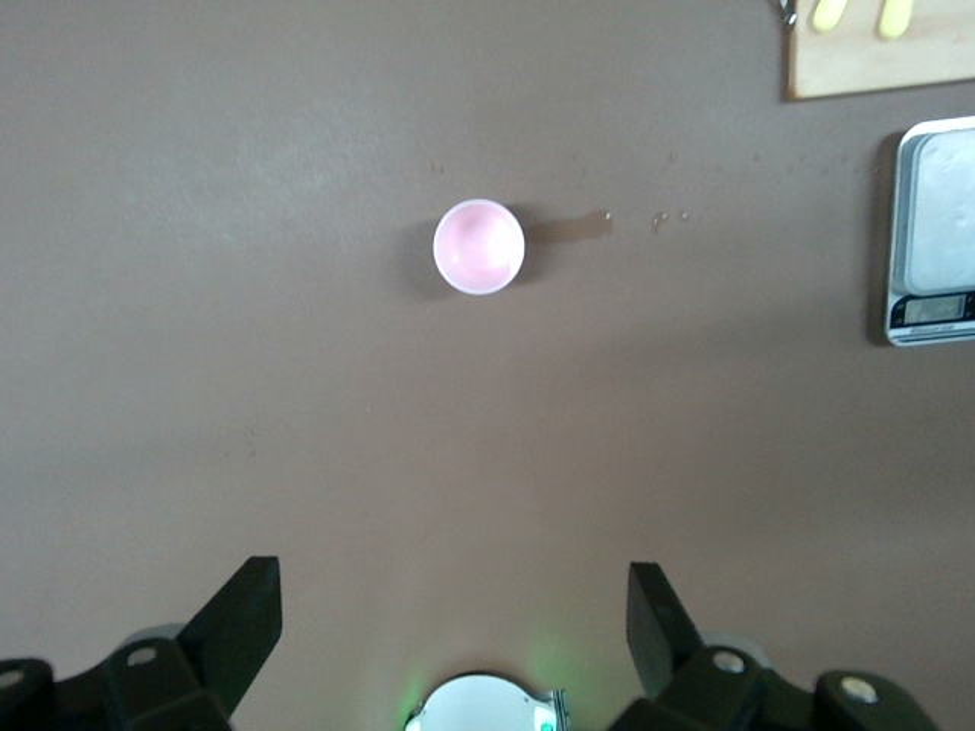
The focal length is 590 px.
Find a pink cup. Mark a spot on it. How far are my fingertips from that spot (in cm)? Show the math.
Where the fingertips would meet: at (455, 595), depth ≈ 16.4 cm
Pink cup: at (479, 239), depth ≈ 54.1 cm
Ahead = object depth - fingertip depth = 54.1 - 16.4 = 37.7 cm
Right of the fingertips ≈ -0.2 cm
Down from the fingertips ≈ -18.3 cm
Total distance = sqrt(ahead^2 + right^2 + down^2) = sqrt(37.7^2 + (-0.2)^2 + (-18.3)^2) = 41.9 cm
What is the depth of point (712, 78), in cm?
53.1
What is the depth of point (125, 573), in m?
0.684
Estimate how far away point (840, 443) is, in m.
0.628
